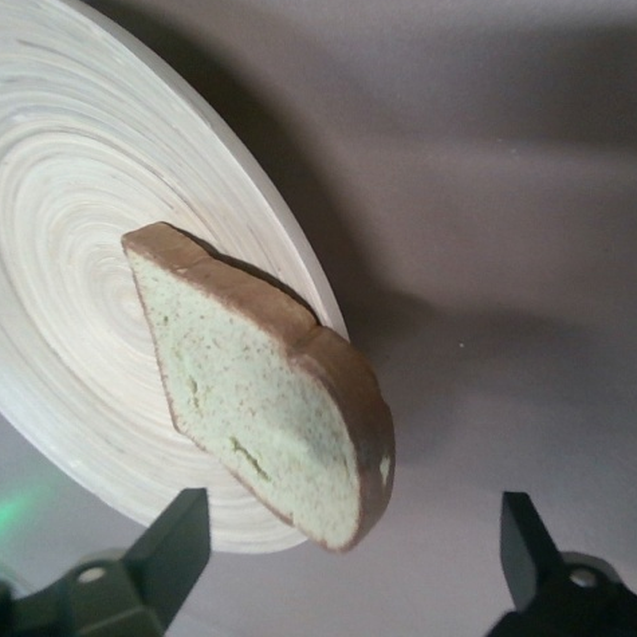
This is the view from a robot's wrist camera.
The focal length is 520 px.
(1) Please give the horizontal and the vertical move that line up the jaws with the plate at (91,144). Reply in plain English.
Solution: Move 12.0 centimeters left and 12.7 centimeters up.
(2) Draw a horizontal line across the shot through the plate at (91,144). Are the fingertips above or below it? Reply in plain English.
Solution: The fingertips appear below the plate at (91,144) in the shot.
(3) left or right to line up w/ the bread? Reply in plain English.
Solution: Left for the bread.
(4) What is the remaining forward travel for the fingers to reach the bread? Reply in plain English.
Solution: Roughly 3.4 centimeters ahead of the tips.
